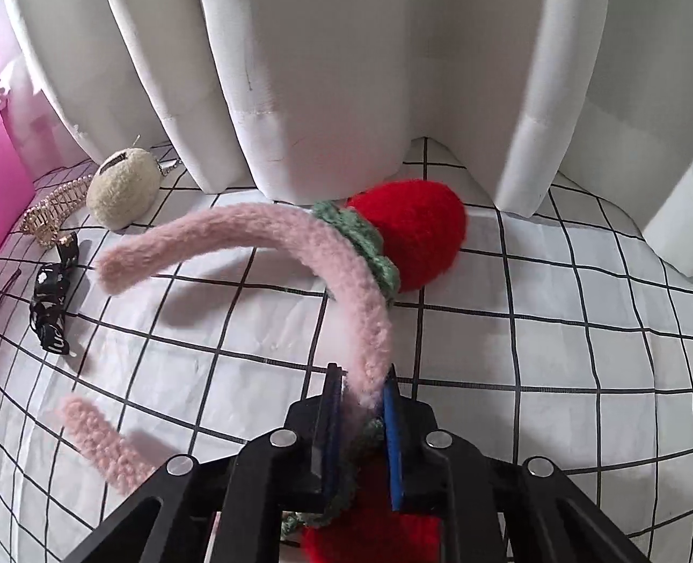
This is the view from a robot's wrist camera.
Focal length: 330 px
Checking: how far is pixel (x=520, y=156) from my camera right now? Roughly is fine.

I'd say 16 cm.

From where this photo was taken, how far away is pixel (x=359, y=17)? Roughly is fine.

That's 13 cm.

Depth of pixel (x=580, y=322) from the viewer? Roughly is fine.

Somewhere near 14 cm.

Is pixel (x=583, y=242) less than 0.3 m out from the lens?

yes

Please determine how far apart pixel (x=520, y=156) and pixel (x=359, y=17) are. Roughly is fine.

Somewhere around 12 cm.

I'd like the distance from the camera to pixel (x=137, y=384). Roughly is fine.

Pixel (x=137, y=384) sits about 14 cm away.

